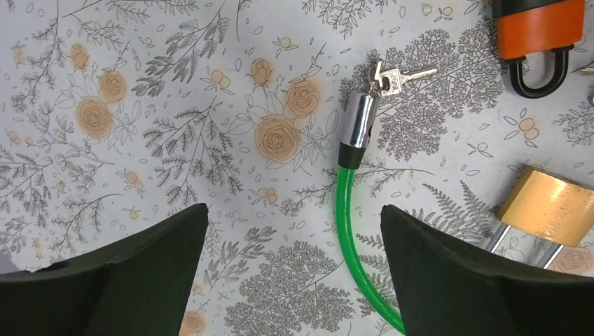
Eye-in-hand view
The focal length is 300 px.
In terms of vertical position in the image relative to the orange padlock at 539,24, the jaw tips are further down.
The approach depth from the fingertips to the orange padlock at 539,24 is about 101 millimetres.
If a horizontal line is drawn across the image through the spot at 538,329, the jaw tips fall above it.
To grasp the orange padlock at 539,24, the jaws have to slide right.
